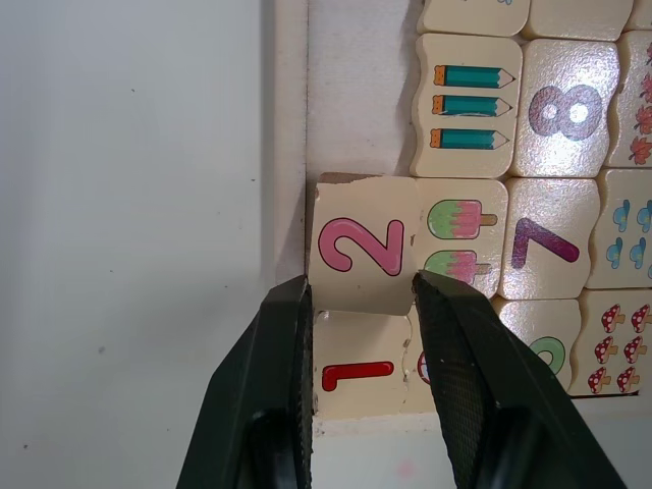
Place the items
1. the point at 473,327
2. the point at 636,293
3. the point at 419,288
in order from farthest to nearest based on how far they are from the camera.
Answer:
1. the point at 636,293
2. the point at 419,288
3. the point at 473,327

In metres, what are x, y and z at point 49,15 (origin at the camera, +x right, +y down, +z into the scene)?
(-0.064, -0.052, 0.091)

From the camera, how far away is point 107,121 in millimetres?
98

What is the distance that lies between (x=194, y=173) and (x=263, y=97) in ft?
0.086

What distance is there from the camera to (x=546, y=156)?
109 millimetres

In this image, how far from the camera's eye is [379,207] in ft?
0.337

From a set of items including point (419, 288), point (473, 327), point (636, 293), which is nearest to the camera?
point (473, 327)

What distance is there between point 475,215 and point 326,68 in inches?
2.18

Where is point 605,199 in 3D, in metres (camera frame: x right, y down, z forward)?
(0.081, -0.013, 0.114)

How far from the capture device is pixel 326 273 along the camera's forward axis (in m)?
0.102

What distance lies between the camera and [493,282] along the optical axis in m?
0.115

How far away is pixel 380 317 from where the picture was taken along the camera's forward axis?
0.112 metres

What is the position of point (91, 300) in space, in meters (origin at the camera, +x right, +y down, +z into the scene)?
(-0.063, 0.015, 0.107)

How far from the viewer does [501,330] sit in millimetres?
69

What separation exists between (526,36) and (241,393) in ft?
0.356

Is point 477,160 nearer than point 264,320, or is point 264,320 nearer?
point 264,320

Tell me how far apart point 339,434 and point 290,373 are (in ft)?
0.240

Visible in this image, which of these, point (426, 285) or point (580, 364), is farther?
point (580, 364)

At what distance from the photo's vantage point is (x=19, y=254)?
102 mm

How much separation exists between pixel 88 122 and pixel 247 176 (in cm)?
4.0

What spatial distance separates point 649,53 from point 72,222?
0.159 meters

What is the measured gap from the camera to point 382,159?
0.346ft

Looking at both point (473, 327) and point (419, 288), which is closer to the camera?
point (473, 327)
